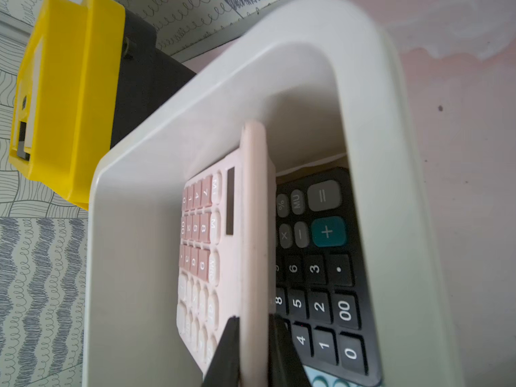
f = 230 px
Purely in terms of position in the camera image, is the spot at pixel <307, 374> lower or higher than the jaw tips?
lower

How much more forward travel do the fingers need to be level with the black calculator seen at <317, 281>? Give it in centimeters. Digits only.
5.0

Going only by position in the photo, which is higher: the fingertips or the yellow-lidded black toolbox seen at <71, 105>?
the yellow-lidded black toolbox seen at <71, 105>

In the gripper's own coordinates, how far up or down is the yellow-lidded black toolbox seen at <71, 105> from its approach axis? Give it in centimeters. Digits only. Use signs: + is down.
-6.8

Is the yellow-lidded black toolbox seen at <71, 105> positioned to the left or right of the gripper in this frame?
left

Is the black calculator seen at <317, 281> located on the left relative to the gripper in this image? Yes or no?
no

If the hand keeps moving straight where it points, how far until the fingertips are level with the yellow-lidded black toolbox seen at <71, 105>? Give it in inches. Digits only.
5.4

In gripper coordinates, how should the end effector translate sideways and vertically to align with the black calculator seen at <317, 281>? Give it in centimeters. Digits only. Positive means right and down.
(4.2, 2.5)

